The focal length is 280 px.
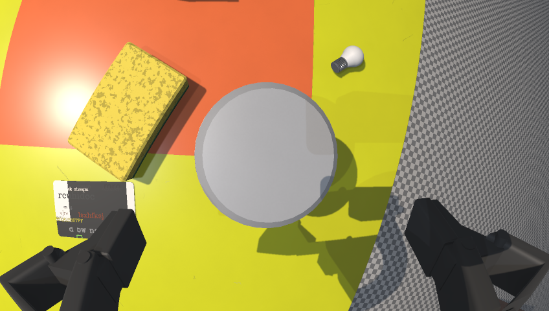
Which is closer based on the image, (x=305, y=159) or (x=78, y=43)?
(x=305, y=159)

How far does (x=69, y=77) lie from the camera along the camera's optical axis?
20.1cm

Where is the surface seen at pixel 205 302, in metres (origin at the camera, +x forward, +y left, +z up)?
(0.234, 0.066, -0.141)

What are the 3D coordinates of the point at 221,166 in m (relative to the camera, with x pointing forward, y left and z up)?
(0.128, 0.025, -0.005)

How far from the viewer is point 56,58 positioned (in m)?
0.196

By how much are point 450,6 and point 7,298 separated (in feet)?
6.478

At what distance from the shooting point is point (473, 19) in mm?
1261

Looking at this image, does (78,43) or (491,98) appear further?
(491,98)

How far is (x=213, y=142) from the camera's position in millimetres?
127

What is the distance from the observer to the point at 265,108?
0.132 m

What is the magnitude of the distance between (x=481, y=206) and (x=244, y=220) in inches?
66.99

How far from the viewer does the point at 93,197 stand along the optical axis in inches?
8.24

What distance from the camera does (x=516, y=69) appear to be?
1381mm

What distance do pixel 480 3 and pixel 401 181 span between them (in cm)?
141.3

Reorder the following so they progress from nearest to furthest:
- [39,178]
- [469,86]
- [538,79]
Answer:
1. [39,178]
2. [469,86]
3. [538,79]

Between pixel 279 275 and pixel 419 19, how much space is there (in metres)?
0.339

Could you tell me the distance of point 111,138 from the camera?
0.189m
